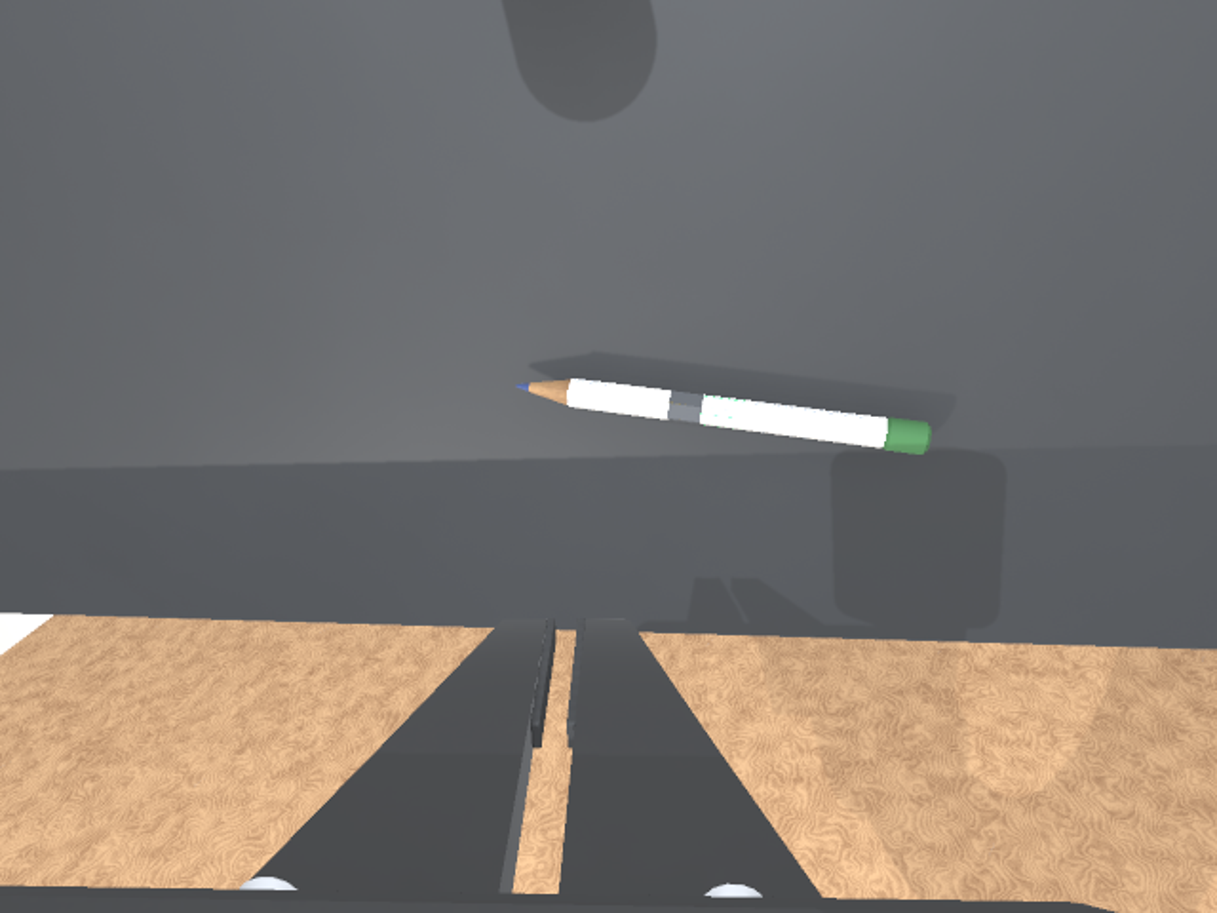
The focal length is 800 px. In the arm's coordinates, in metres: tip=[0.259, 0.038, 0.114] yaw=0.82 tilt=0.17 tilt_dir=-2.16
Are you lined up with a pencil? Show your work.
Pencil: at (738, 413)
Going straight down, the gripper lands at: (672, 359)
Gap right in the image: about 0.020 m
Gap up in the image: about -0.011 m
Image right, in the arm's axes = (cos(yaw), sin(yaw)) = (cos(0.82), sin(0.82)) = (0.682, 0.731)
Image up, in the arm's axes = (-sin(yaw), cos(yaw)) = (-0.731, 0.682)
Move = gap right * image right + gap up * image up = 0.020 * (0.682, 0.731) + (-0.011) * (-0.731, 0.682) = (0.022, 0.007) m
New position = tip + move = (0.259, 0.038) + (0.022, 0.007) = (0.281, 0.045) m
Length of the move = sqrt(0.022^2 + 0.007^2) = 0.023 m
Lined up (within 0.02 m)? 0.023 >= 0.02, so no
